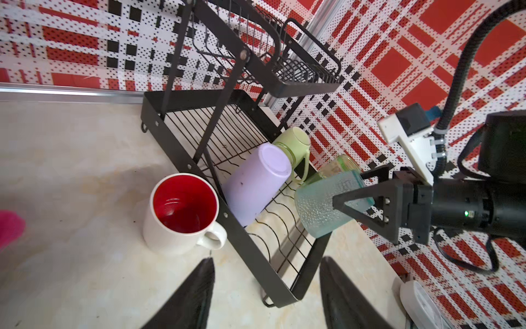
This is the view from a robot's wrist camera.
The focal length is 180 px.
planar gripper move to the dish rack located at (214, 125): Left: 2.7 inches, up: 0.7 inches
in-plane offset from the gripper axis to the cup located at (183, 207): Left: 5.3 inches, down: 4.3 inches
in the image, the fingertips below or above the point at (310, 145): Below
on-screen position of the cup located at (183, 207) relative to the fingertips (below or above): Above
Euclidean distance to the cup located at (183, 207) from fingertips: 9.8 inches
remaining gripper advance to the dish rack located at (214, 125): 7.2 inches
